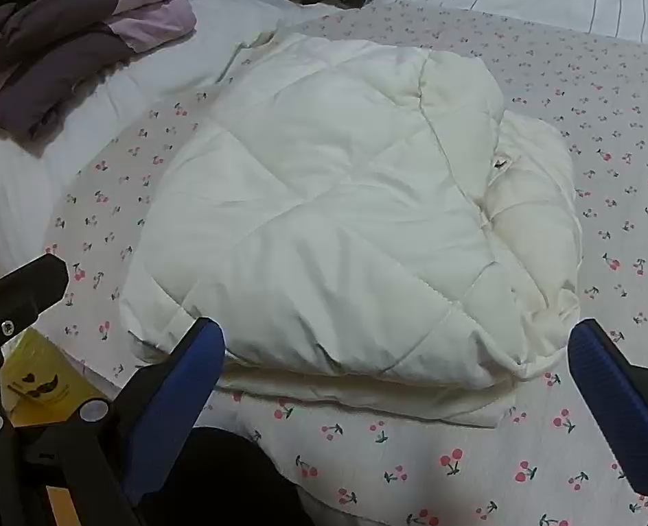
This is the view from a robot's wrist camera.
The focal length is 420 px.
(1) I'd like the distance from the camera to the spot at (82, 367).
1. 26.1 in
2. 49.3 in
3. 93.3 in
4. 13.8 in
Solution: 4.
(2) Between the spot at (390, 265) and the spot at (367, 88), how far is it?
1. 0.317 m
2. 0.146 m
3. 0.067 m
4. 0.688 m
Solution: 2.
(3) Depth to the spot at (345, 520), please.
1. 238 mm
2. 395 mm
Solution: 1.
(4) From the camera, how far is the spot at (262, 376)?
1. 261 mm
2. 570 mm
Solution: 1.
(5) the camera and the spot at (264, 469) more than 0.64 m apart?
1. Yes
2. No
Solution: 2.
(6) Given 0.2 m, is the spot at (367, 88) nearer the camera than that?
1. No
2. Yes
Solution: 1.
